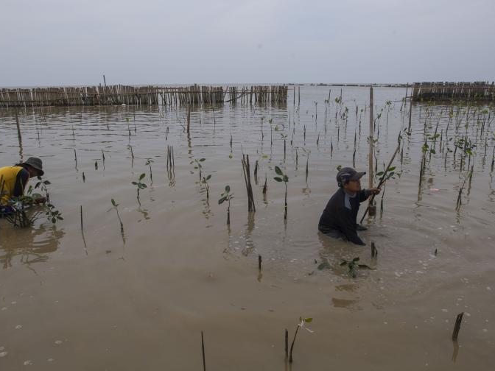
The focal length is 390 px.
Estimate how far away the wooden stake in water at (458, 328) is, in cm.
285.5
